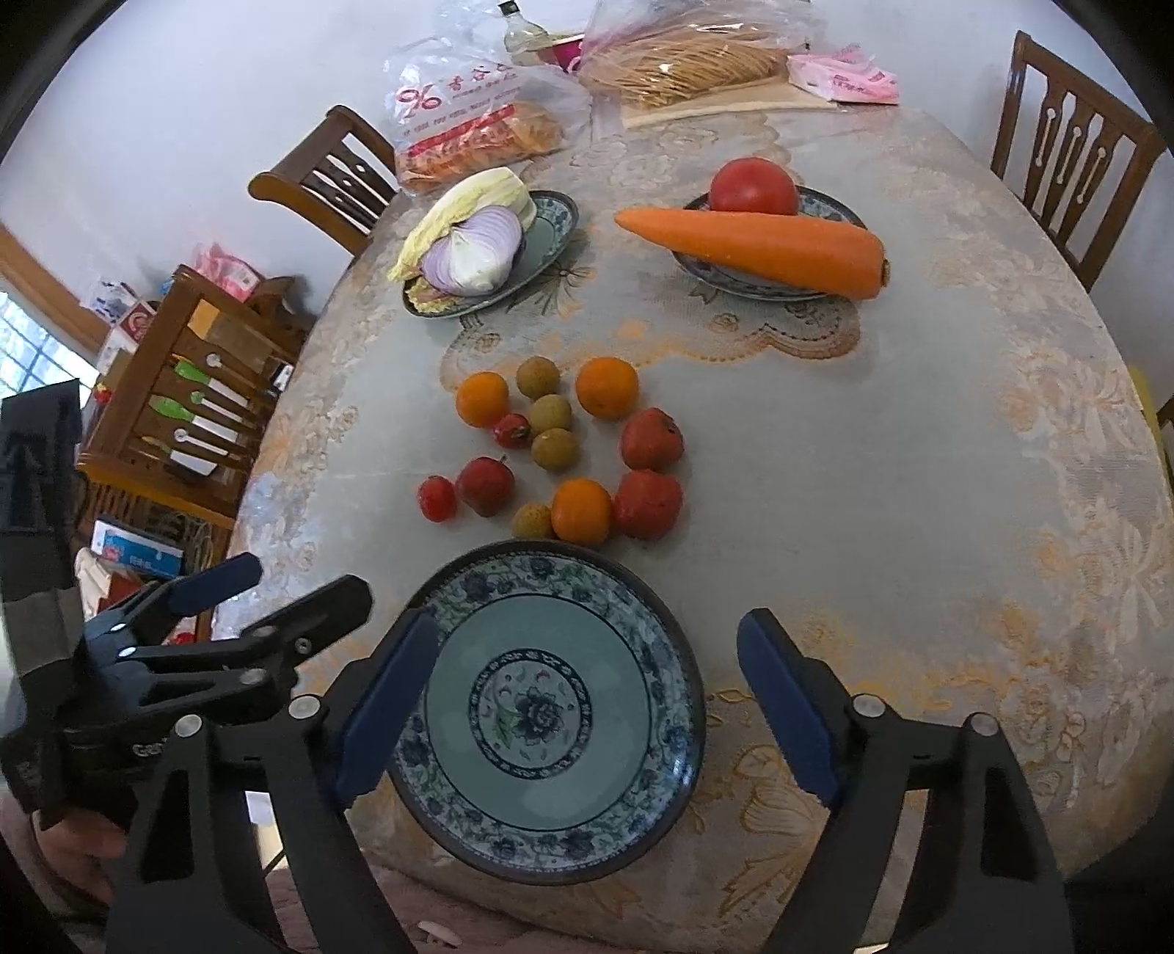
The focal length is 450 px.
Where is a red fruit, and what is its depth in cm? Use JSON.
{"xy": [646, 508], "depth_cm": 20.5}
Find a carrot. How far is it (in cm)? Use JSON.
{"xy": [797, 249], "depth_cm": 20.3}
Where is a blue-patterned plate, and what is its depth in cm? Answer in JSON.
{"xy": [548, 756], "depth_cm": 19.2}
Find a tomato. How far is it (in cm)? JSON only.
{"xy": [752, 183], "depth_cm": 23.6}
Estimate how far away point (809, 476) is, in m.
0.21
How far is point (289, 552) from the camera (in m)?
0.32
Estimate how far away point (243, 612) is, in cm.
31.6
